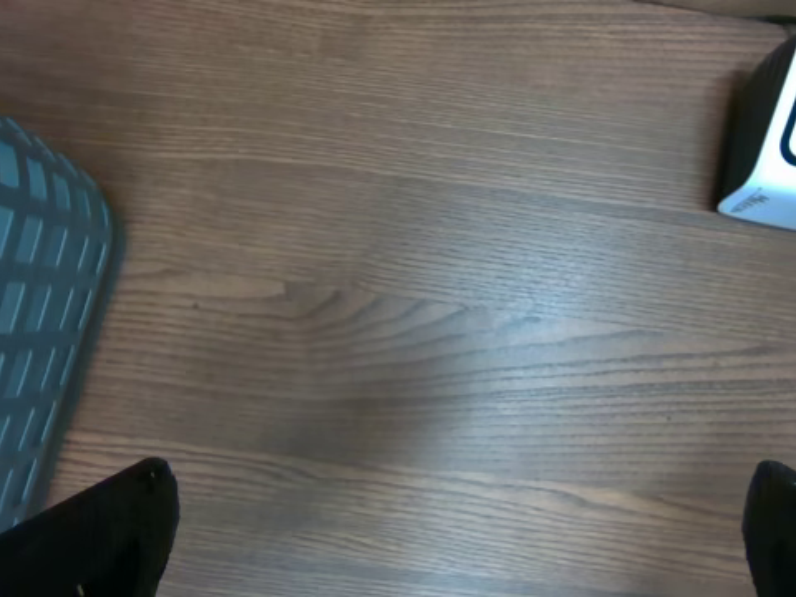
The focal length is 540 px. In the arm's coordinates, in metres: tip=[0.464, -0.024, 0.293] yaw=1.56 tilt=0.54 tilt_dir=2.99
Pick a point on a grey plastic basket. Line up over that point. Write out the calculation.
Grey plastic basket: pixel (22, 246)
Going straight down, the gripper lands at: (419, 379)
Error right in the picture ≈ -0.205 m
Error up in the picture ≈ 0.074 m
Picture right, in the arm's axes = (cos(yaw), sin(yaw)) = (cos(1.56), sin(1.56)) = (0.011, 1.000)
Picture up, in the arm's axes = (-sin(yaw), cos(yaw)) = (-1.000, 0.011)
Move = error right * picture right + error up * picture up = -0.205 * (0.011, 1.000) + 0.074 * (-1.000, 0.011) = (-0.076, -0.204) m
Target = tip + move = (0.464, -0.024) + (-0.076, -0.204) = (0.388, -0.228) m
Distance to move = sqrt((-0.076)^2 + (-0.204)^2) = 0.218 m
Lined up to begin with (within 0.02 m)? 0.218 >= 0.02, so no
